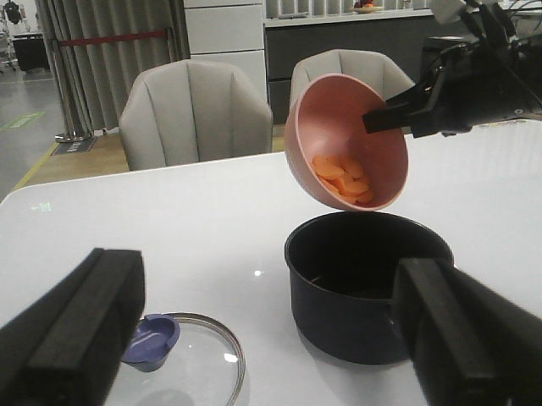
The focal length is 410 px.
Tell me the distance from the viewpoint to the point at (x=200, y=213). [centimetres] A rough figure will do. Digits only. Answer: 73
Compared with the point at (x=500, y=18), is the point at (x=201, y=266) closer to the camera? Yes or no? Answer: no
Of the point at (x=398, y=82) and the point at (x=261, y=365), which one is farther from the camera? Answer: point at (x=398, y=82)
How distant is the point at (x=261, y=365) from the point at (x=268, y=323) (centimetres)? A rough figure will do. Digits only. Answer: 6
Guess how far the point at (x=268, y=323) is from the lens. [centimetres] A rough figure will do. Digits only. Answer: 47
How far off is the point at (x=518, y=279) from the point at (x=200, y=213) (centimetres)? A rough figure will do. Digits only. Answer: 48
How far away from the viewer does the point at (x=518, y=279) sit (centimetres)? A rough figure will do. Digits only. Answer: 51
